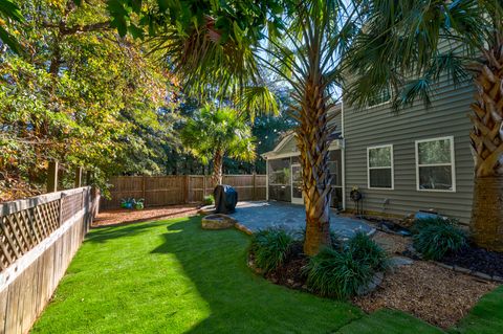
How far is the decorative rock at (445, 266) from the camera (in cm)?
405.1
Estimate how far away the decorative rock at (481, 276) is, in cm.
365.7
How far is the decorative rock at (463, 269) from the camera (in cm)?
386.5
